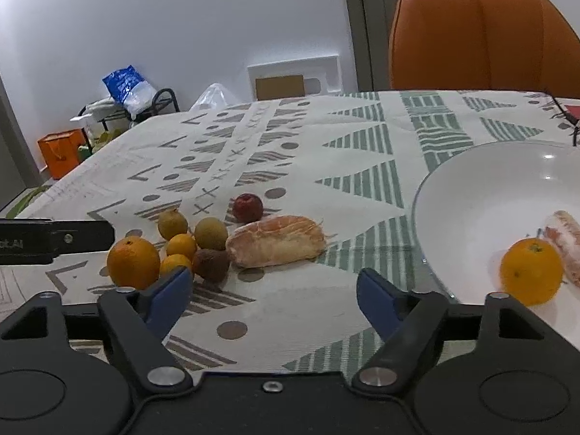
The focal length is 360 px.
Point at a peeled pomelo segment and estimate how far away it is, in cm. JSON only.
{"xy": [276, 240], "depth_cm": 24.8}
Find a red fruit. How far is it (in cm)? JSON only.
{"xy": [247, 207], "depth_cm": 29.0}
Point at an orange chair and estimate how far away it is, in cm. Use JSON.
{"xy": [488, 40], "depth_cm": 63.1}
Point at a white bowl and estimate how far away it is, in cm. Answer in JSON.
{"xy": [481, 176], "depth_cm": 24.0}
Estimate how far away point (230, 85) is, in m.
1.846
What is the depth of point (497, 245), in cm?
20.5
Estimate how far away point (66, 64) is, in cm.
203.6
